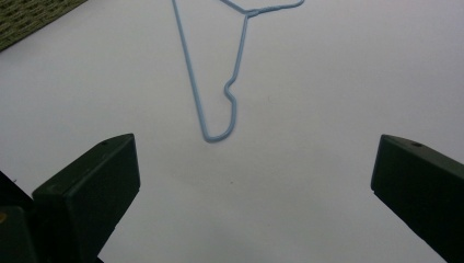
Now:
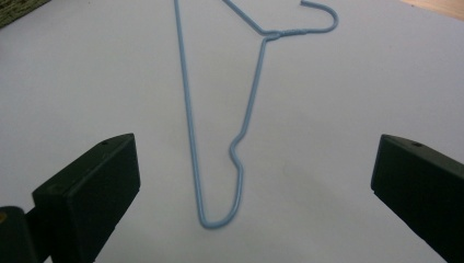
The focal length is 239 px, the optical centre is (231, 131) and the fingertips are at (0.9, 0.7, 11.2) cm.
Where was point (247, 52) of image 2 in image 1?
[233, 28]
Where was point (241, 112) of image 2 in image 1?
[231, 65]
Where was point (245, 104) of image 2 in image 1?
[234, 60]
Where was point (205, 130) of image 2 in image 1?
[203, 80]
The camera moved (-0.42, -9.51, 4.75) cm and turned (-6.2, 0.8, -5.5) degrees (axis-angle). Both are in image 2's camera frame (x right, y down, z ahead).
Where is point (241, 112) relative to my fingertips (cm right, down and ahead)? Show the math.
Match in image 1: (231, 65)
Lens distortion: small
With the camera's turn undone = (231, 65) rotated by (6.2, -0.8, 5.5) degrees = (235, 36)
Parallax in y = 36 - 112 = -76 px
Pixels from centre = 36 - 131 = -95 px
Depth = (focal length * move down - pixels from centre * move ahead) / parallax = (239 * (-9.51) - (-95) * 4.75) / (-76) = (-2272.89 - (-451.25)) / (-76) = -1821.64 / (-76) = 24.0 cm
Right of the camera = (x - centre x) * depth / focal length = (241 - 231) * 24.0 / 239 = 1.0 cm
Down from the camera = (y - centre y) * depth / focal length = (112 - 131) * 24.0 / 239 = -1.9 cm
From the fingertips = (right, down, depth) - fingertips = (1.0, -1.9, 24.0) - (0.9, 0.7, 11.2) = (0.1, -2.6, 12.8) cm
Is that point where the fingertips would close? no
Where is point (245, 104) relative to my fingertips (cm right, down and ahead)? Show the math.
Match in image 1: (234, 60)
Lens distortion: small
With the camera's turn undone = (234, 60) rotated by (6.2, -0.8, 5.5) degrees = (239, 31)
Parallax in y = 31 - 104 = -73 px
Pixels from centre = 31 - 131 = -100 px
Depth = (focal length * move down - pixels from centre * move ahead) / parallax = (239 * (-9.51) - (-100) * 4.75) / (-73) = (-2272.89 - (-475)) / (-73) = -1797.89 / (-73) = 24.6 cm
Right of the camera = (x - centre x) * depth / focal length = (245 - 231) * 24.6 / 239 = 1.4 cm
Down from the camera = (y - centre y) * depth / focal length = (104 - 131) * 24.6 / 239 = -2.8 cm
From the fingertips = (right, down, depth) - fingertips = (1.4, -2.8, 24.6) - (0.9, 0.7, 11.2) = (0.5, -3.5, 13.4) cm
Is that point where the fingertips would close? no
